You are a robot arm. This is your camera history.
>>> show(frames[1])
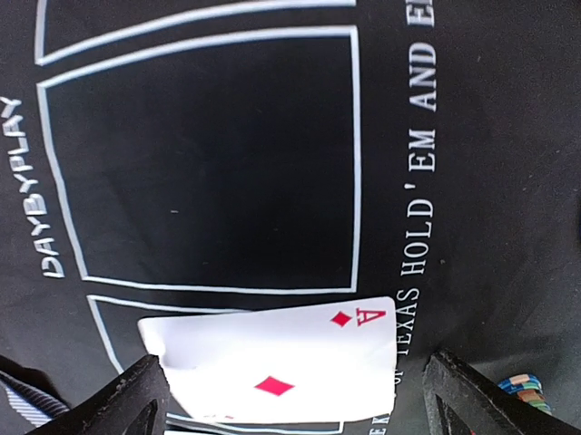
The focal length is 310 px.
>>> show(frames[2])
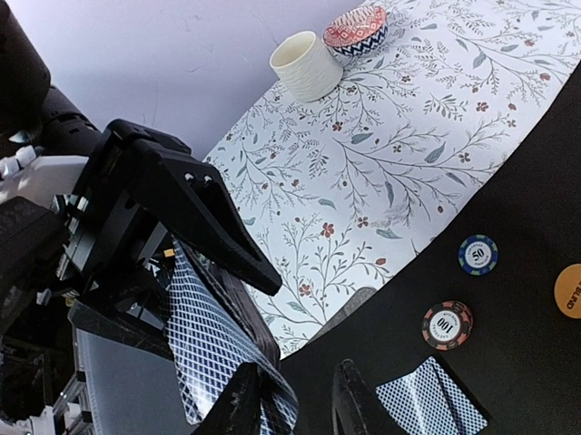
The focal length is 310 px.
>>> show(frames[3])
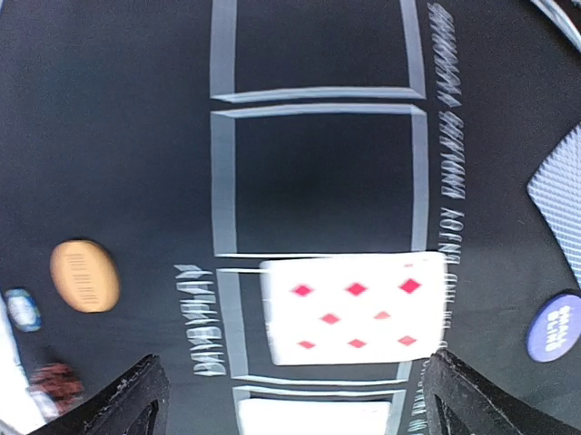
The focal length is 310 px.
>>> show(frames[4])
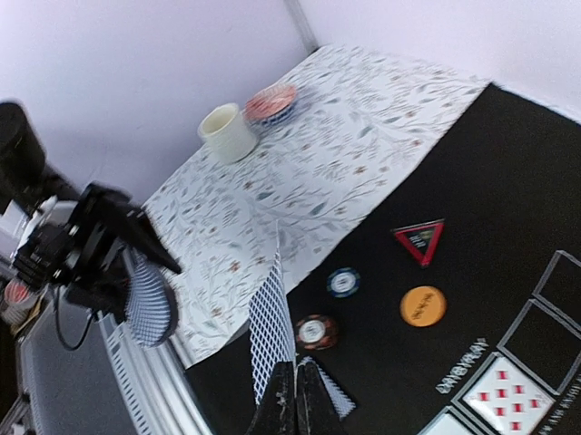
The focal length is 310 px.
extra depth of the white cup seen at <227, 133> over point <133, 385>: 14.5 centimeters
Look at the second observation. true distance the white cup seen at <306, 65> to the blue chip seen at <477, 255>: 35.4 centimeters
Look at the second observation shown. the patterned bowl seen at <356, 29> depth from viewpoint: 43.3 centimeters
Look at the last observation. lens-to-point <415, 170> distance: 43.6 centimeters
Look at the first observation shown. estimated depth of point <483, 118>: 6.6 centimeters
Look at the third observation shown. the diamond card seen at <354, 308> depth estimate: 14.6 centimeters
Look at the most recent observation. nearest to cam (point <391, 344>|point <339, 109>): point <391, 344>
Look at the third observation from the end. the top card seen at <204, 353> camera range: 10.7 centimeters
